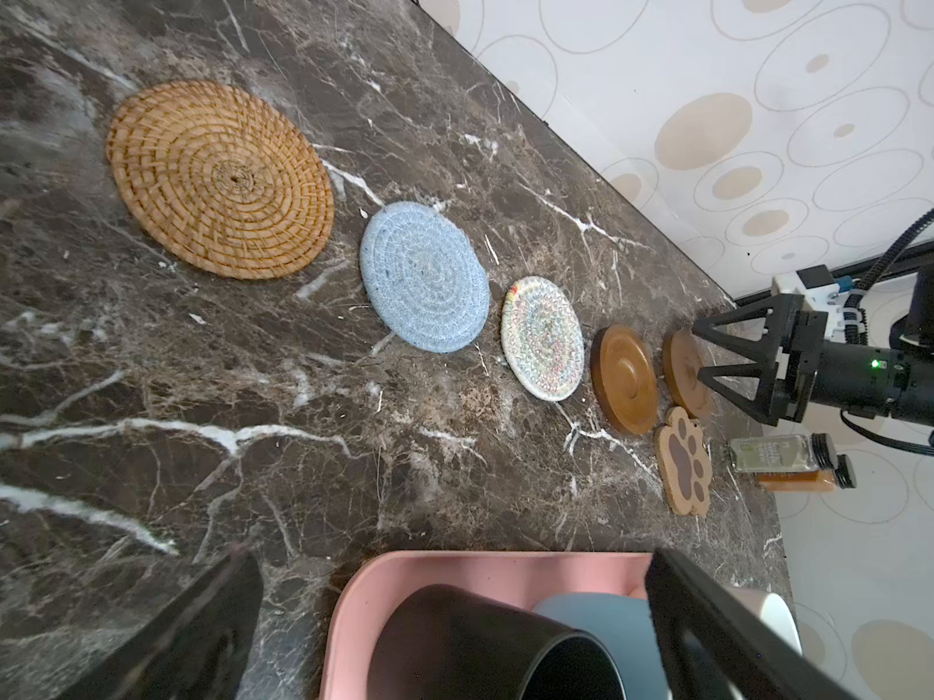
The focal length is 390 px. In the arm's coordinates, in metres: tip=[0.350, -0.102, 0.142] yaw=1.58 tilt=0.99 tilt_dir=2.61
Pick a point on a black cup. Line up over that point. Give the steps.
Black cup: pixel (462, 647)
Going straight down, the gripper lands at: (284, 537)
Gap right in the picture ≈ 0.062 m
Gap up in the picture ≈ -0.041 m
Picture right, in the arm's axes = (cos(yaw), sin(yaw)) = (cos(1.58), sin(1.58)) = (-0.009, 1.000)
Picture up, in the arm's axes = (-sin(yaw), cos(yaw)) = (-1.000, -0.009)
Move = gap right × picture right + gap up × picture up = 0.062 × (-0.009, 1.000) + (-0.041) × (-1.000, -0.009) = (0.040, 0.062) m
Target = tip + move = (0.350, -0.102) + (0.040, 0.062) = (0.390, -0.040) m
Length of the move = √(0.040² + 0.062²) = 0.074 m
Lined up before moving (within 0.02 m)? 0.074 ≥ 0.02, so no
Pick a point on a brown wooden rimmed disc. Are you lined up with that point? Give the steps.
Brown wooden rimmed disc: pixel (625, 385)
Going straight down, the gripper lands at: (284, 537)
Gap right in the picture ≈ 0.323 m
Gap up in the picture ≈ 0.118 m
Picture right, in the arm's axes = (cos(yaw), sin(yaw)) = (cos(1.58), sin(1.58)) = (-0.009, 1.000)
Picture up, in the arm's axes = (-sin(yaw), cos(yaw)) = (-1.000, -0.009)
Move = gap right × picture right + gap up × picture up = 0.323 × (-0.009, 1.000) + 0.118 × (-1.000, -0.009) = (-0.121, 0.322) m
Target = tip + move = (0.350, -0.102) + (-0.121, 0.322) = (0.229, 0.220) m
Length of the move = √((-0.121)² + 0.322²) = 0.344 m
Lined up (within 0.02 m)? 0.344 ≥ 0.02, so no
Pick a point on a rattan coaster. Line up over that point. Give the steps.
Rattan coaster: pixel (220, 176)
Going straight down, the gripper lands at: (284, 537)
Gap right in the picture ≈ -0.055 m
Gap up in the picture ≈ 0.168 m
Picture right, in the arm's axes = (cos(yaw), sin(yaw)) = (cos(1.58), sin(1.58)) = (-0.009, 1.000)
Picture up, in the arm's axes = (-sin(yaw), cos(yaw)) = (-1.000, -0.009)
Move = gap right × picture right + gap up × picture up = -0.055 × (-0.009, 1.000) + 0.168 × (-1.000, -0.009) = (-0.168, -0.057) m
Target = tip + move = (0.350, -0.102) + (-0.168, -0.057) = (0.182, -0.159) m
Length of the move = √((-0.168)² + (-0.057)²) = 0.177 m
Lined up before moving (within 0.02 m)? 0.177 ≥ 0.02, so no
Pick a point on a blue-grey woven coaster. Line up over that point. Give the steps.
Blue-grey woven coaster: pixel (422, 270)
Going straight down, the gripper lands at: (284, 537)
Gap right in the picture ≈ 0.070 m
Gap up in the picture ≈ 0.157 m
Picture right, in the arm's axes = (cos(yaw), sin(yaw)) = (cos(1.58), sin(1.58)) = (-0.009, 1.000)
Picture up, in the arm's axes = (-sin(yaw), cos(yaw)) = (-1.000, -0.009)
Move = gap right × picture right + gap up × picture up = 0.070 × (-0.009, 1.000) + 0.157 × (-1.000, -0.009) = (-0.158, 0.069) m
Target = tip + move = (0.350, -0.102) + (-0.158, 0.069) = (0.192, -0.033) m
Length of the move = √((-0.158)² + 0.069²) = 0.172 m
Lined up before moving (within 0.02 m)? 0.172 ≥ 0.02, so no
